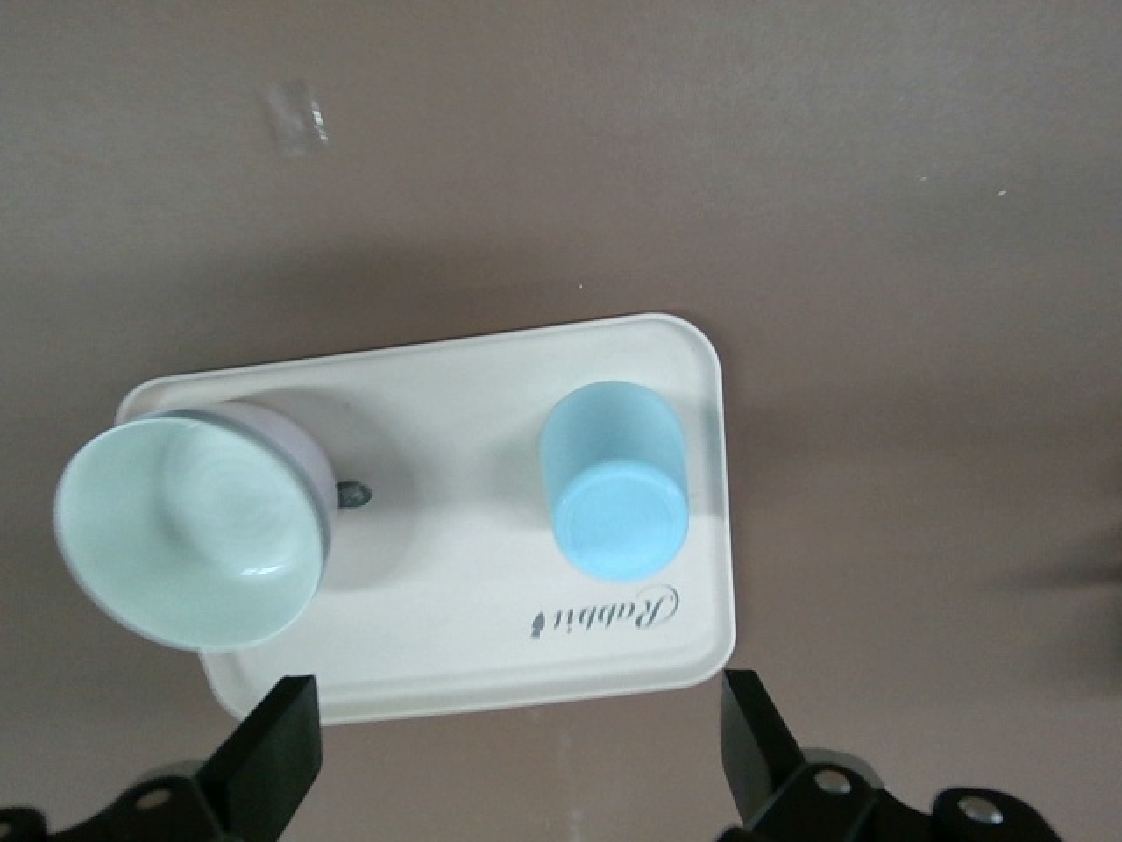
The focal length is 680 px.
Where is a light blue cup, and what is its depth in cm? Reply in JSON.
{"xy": [614, 439], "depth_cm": 28.9}
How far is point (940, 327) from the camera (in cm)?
33.4
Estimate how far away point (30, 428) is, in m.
0.353
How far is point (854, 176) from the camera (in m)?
0.310
